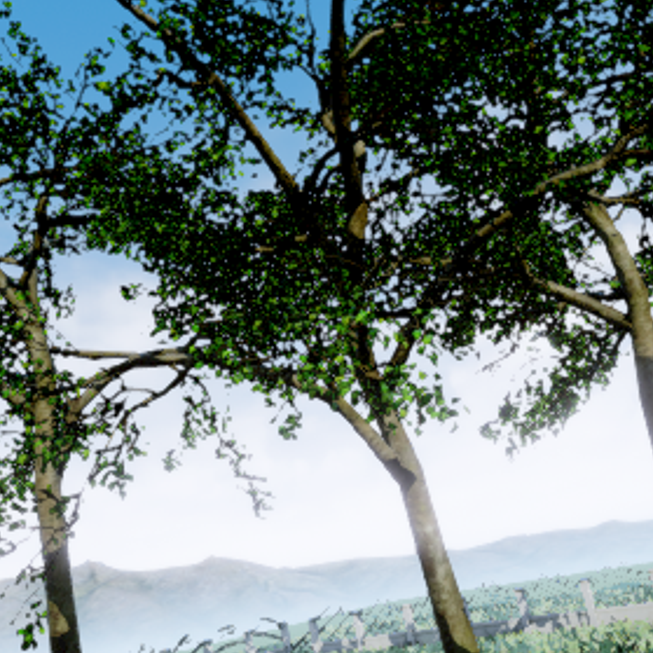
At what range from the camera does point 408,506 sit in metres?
16.6

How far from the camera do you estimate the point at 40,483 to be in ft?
84.8

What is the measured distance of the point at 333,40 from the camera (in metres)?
16.1

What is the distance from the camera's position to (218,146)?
27024 millimetres

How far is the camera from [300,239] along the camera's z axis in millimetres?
20171

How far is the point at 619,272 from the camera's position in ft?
75.0

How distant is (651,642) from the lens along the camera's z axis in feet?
90.1
